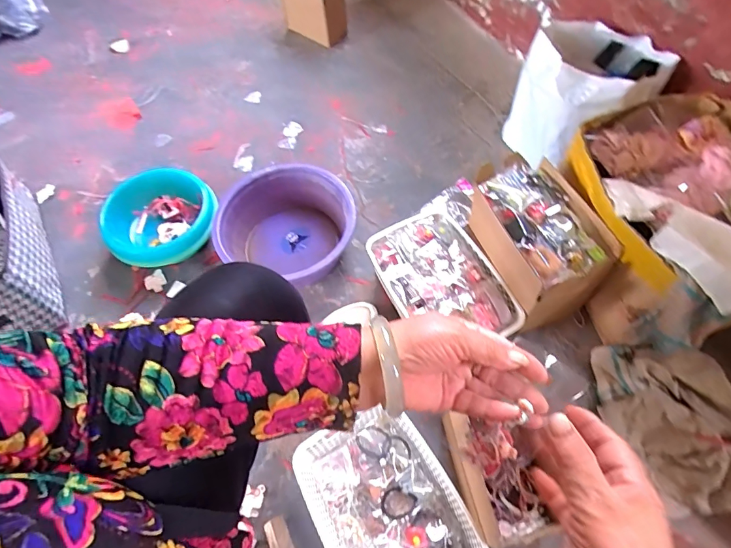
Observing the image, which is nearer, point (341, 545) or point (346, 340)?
point (346, 340)

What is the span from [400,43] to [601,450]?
1224 mm

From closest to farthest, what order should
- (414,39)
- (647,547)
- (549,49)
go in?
(647,547) → (549,49) → (414,39)

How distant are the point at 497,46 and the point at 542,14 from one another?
24.6 cm

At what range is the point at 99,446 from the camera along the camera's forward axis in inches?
11.13

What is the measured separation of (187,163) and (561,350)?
1.018 m

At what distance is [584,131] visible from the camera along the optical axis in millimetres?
741

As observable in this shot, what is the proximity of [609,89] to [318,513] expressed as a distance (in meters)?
0.925

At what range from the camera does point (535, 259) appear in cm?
68.1

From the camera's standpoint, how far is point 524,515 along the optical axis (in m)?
0.604

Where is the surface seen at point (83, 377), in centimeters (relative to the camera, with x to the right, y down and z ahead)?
(-18.7, 6.9, 27.9)

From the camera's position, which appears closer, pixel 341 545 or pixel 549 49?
pixel 341 545

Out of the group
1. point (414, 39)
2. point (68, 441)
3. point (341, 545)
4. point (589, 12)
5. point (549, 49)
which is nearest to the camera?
point (68, 441)

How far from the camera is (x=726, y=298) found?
1.902 feet

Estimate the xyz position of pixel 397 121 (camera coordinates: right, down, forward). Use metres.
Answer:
(0.084, -0.406, 1.120)

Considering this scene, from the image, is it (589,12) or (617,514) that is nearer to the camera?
(617,514)

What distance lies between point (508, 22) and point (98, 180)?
1230 mm

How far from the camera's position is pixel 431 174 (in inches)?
41.46

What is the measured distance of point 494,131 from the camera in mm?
1140

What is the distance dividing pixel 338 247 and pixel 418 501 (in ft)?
1.512

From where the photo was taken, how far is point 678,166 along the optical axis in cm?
72.6

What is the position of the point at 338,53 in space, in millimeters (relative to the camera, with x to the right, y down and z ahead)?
(-82, -667, 1270)

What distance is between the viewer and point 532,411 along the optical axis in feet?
1.013
